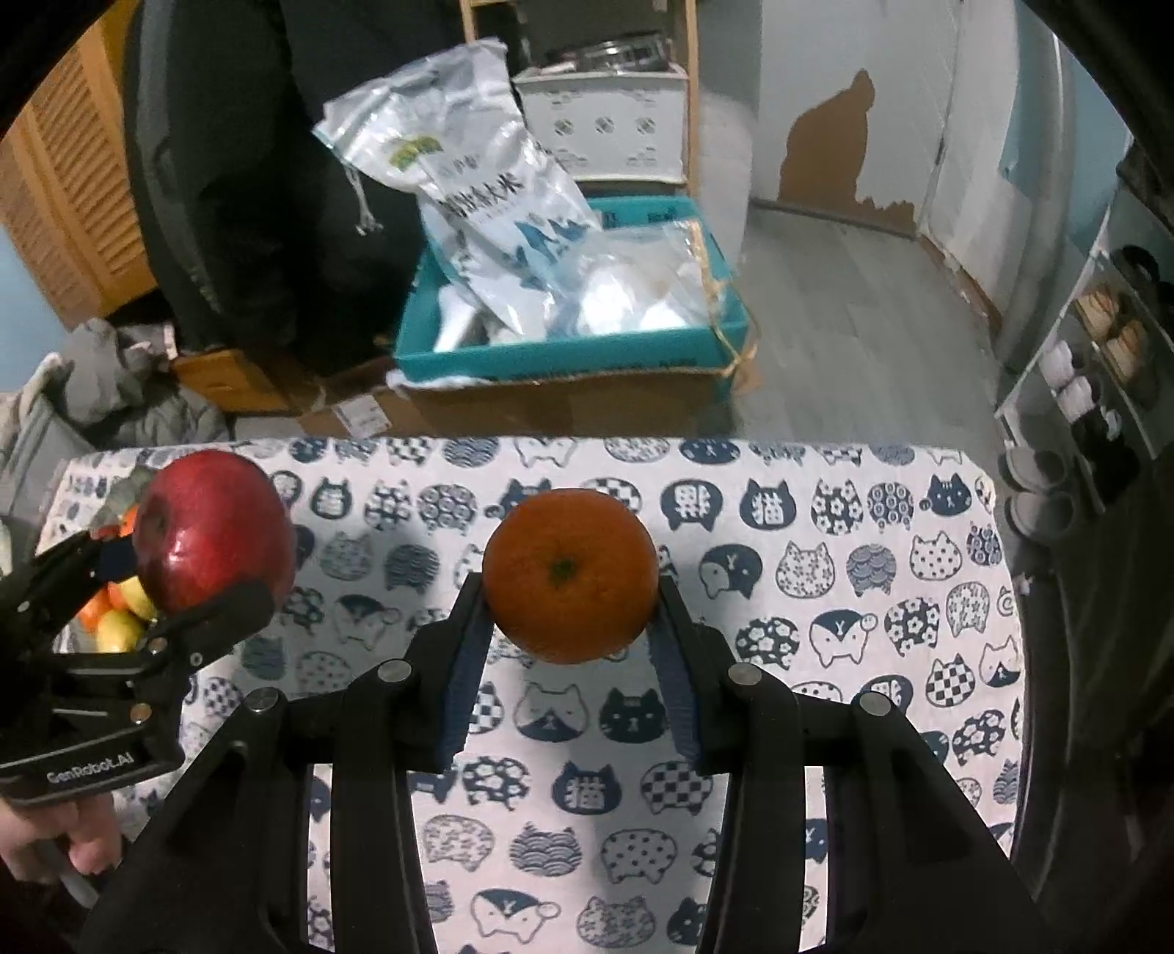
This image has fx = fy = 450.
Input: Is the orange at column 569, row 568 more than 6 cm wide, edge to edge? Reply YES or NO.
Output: NO
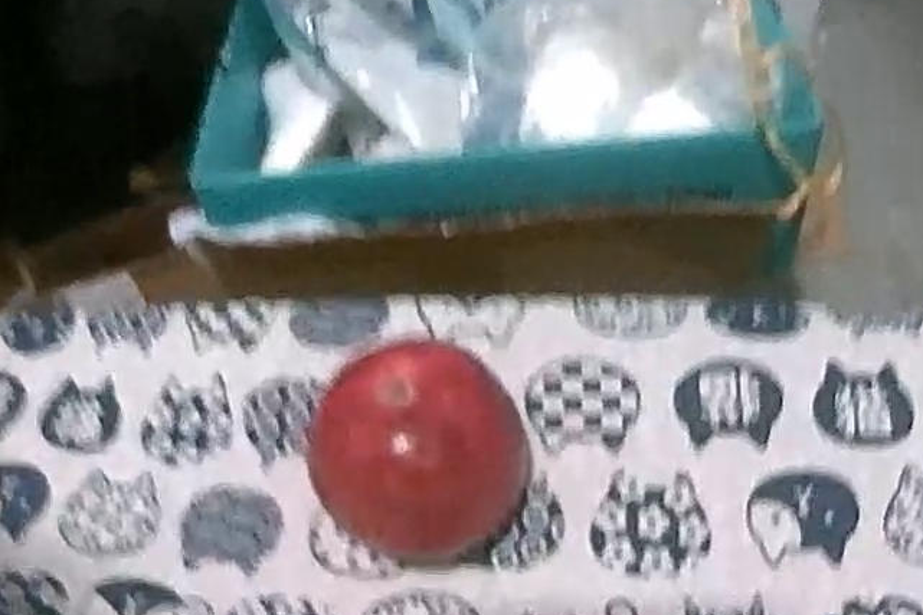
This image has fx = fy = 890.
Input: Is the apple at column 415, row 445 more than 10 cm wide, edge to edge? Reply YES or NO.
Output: NO
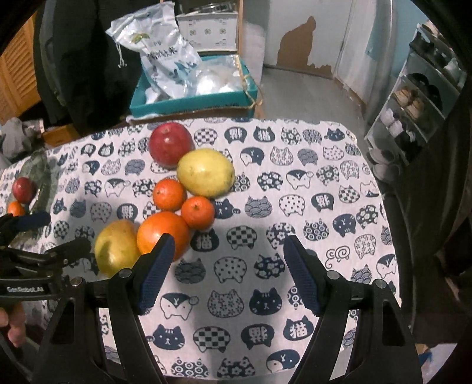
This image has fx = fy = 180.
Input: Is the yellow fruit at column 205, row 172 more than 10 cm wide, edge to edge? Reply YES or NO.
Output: NO
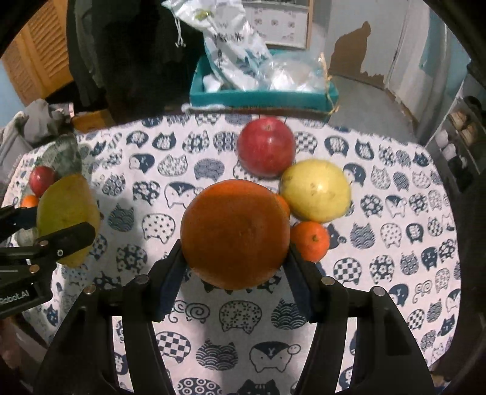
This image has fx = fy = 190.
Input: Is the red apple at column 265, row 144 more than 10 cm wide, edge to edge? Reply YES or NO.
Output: NO
